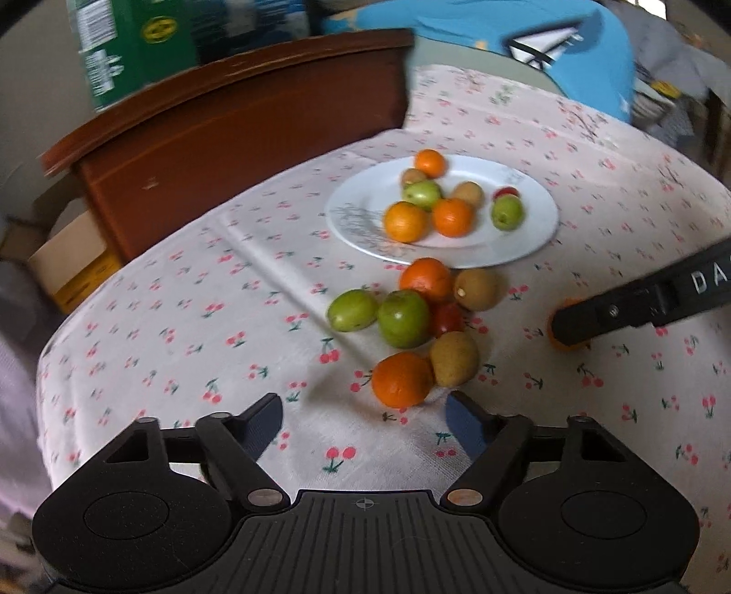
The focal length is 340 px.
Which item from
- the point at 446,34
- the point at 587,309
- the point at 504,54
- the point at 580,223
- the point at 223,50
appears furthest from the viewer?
the point at 223,50

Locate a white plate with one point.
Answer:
[525, 238]

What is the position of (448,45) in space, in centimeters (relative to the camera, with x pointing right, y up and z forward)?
(11.2, 36.8, 34.8)

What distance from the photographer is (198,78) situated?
247 millimetres

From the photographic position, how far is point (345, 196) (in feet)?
1.018

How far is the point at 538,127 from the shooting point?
0.330 meters

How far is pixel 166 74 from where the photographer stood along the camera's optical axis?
22.7 cm

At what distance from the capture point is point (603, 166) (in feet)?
0.971

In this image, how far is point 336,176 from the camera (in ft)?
1.225

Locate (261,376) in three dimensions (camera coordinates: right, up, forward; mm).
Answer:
(-63, -37, 196)

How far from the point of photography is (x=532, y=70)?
0.942ft

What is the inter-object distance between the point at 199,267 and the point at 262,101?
0.673 ft

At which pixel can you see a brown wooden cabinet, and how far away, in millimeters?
(246, 136), 335 millimeters

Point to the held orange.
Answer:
[553, 333]

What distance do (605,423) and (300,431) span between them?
160 millimetres

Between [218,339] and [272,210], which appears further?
[272,210]

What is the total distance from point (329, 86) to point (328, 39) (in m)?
0.066

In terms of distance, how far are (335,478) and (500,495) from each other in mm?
103

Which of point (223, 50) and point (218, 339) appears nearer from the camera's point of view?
point (218, 339)

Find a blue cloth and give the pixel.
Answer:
(607, 68)

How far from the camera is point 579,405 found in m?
0.150
